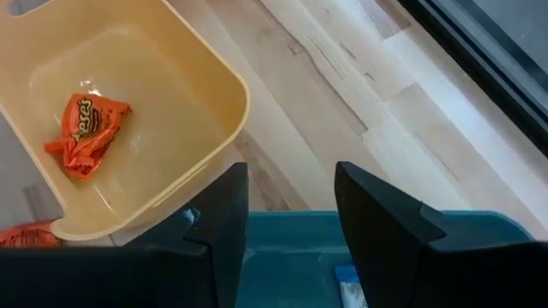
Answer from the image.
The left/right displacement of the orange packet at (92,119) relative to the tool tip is 15.3 centimeters left.
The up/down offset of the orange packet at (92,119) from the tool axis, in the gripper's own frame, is 3.4 centimeters down.
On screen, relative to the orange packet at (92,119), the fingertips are lower.
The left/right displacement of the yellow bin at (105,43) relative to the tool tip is 16.8 centimeters left.
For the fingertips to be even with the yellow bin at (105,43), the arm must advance 22.6 centimeters.
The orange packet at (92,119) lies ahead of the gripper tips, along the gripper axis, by 15.3 centimeters.
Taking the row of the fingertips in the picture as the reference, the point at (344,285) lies below it.
